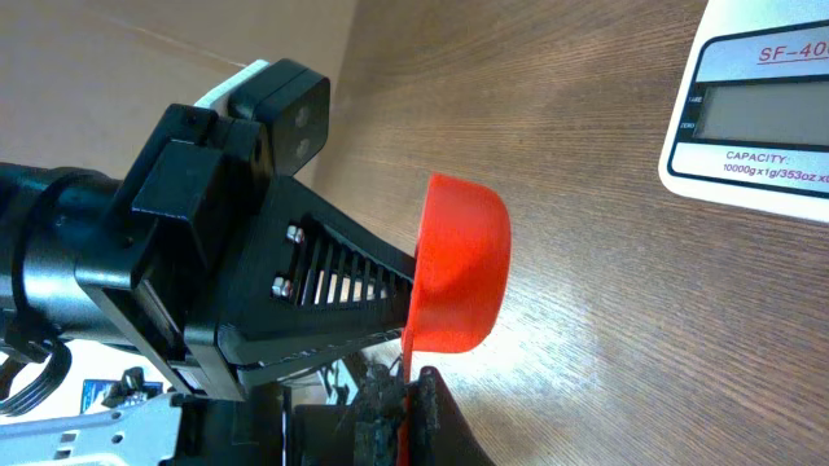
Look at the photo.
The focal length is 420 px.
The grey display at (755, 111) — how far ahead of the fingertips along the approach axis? In the pointing direction, the distance still to close between the jaws and the grey display at (755, 111) is 8.8 cm.
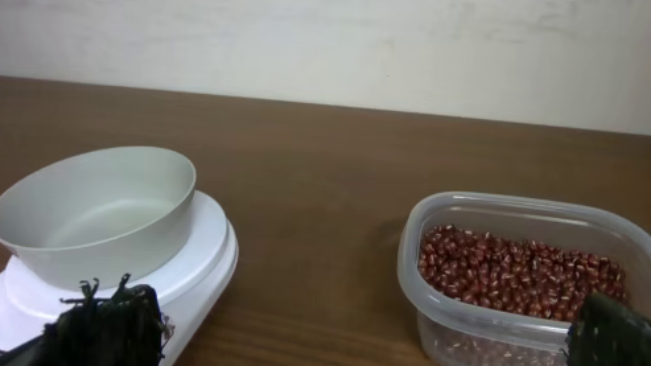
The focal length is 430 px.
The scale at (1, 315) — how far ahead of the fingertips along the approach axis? In the pointing direction, the distance still to close between the jaws and the scale at (1, 315) is 12.9 cm.
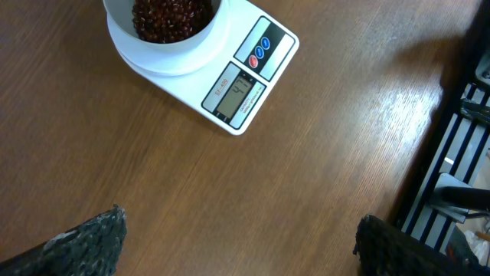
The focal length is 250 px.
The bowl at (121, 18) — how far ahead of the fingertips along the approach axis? In the pointing direction, the distance still to close between the jaws and the bowl at (121, 18) is 21.5 cm.
